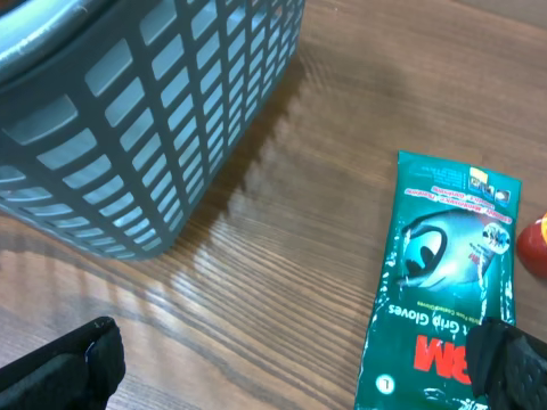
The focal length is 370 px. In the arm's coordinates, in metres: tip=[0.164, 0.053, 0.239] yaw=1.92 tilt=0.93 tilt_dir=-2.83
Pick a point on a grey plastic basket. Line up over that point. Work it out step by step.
Grey plastic basket: pixel (98, 103)
Spot straight below the gripper: (280, 378)
Error right in the picture ≈ -0.088 m
Error up in the picture ≈ 0.100 m
Picture right, in the arm's axes = (cos(yaw), sin(yaw)) = (cos(1.92), sin(1.92)) = (-0.342, 0.940)
Picture up, in the arm's axes = (-sin(yaw), cos(yaw)) = (-0.940, -0.342)
Move = error right × picture right + error up × picture up = -0.088 × (-0.342, 0.940) + 0.100 × (-0.940, -0.342) = (-0.064, -0.117) m
Goal = tip + move = (0.164, 0.053) + (-0.064, -0.117) = (0.100, -0.064) m
Distance to move = √((-0.064)² + (-0.117)²) = 0.133 m
Lined up before the move (within 0.02 m)? 0.133 ≥ 0.02, so no
